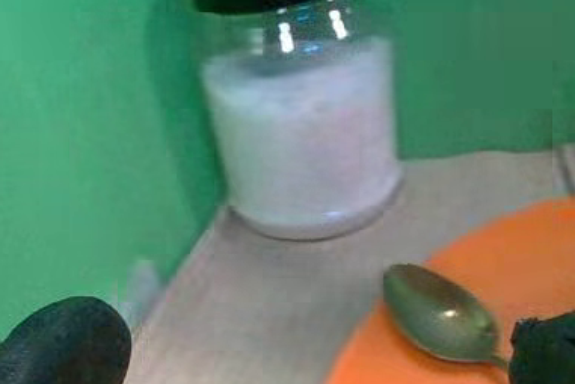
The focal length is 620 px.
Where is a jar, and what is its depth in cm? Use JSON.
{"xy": [295, 47], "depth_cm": 31.7}
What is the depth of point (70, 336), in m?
0.08
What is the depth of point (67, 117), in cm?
28.7
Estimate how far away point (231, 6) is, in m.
0.30
